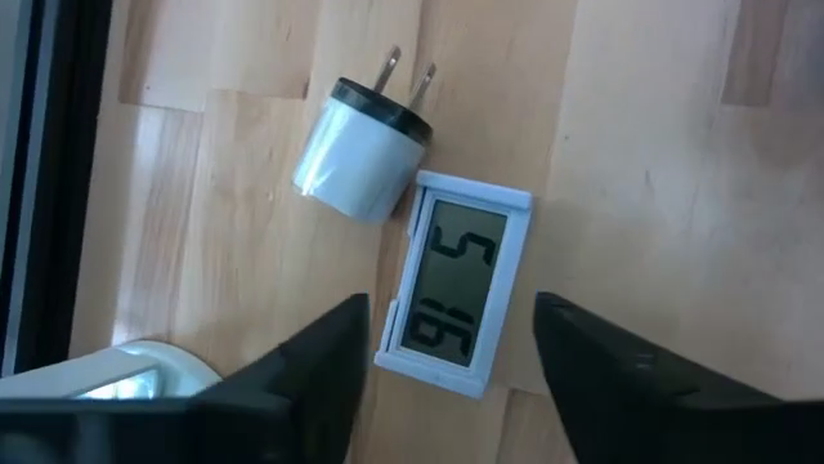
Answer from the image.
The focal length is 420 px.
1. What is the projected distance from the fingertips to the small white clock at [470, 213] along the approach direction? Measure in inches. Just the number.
1
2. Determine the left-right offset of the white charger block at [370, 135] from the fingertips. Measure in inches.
1 to the left
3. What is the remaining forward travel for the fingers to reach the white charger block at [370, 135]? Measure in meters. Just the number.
0.02
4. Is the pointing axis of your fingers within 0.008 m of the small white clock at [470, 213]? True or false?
False
